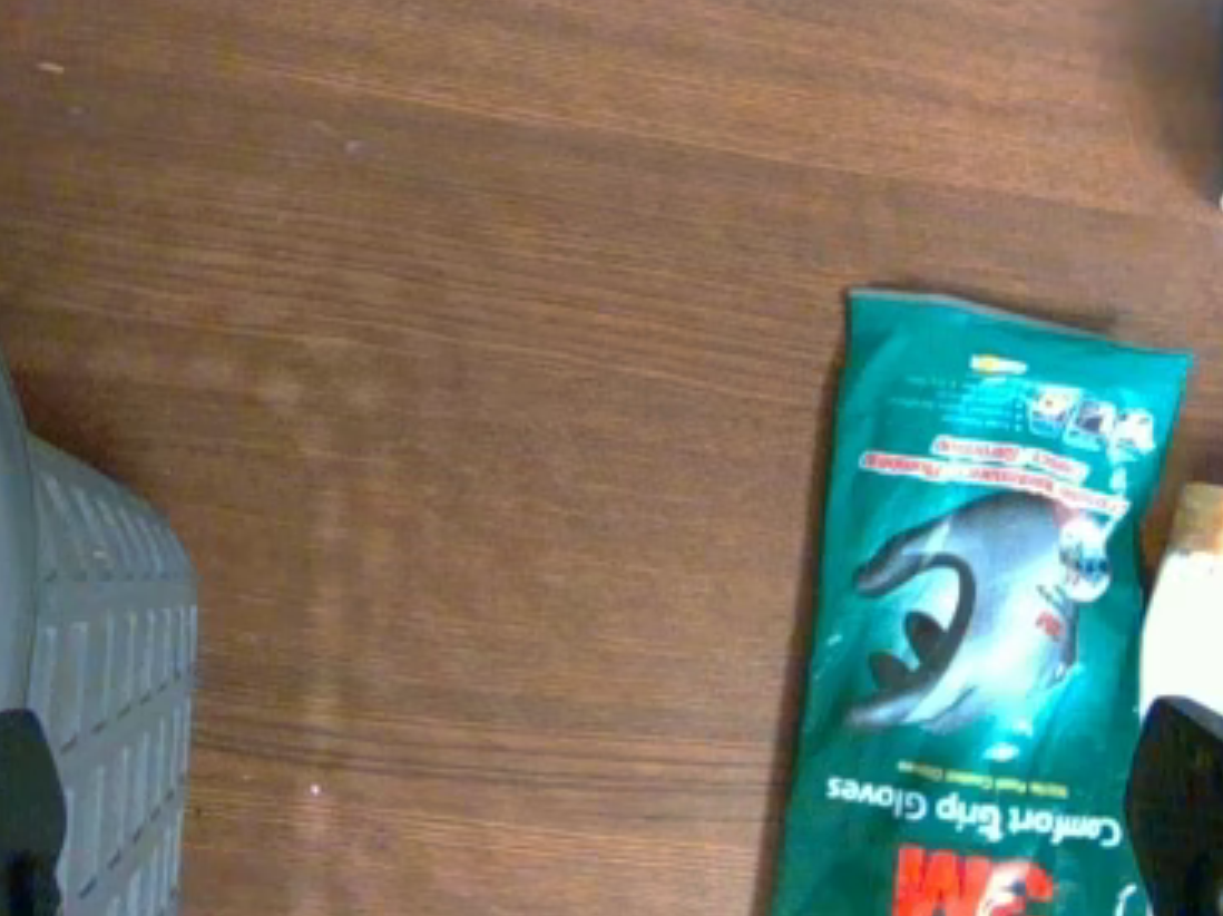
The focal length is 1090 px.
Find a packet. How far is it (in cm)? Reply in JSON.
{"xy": [957, 877], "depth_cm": 40.4}
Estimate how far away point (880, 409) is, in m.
0.439
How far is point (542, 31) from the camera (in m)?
0.469
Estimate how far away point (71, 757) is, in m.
0.227
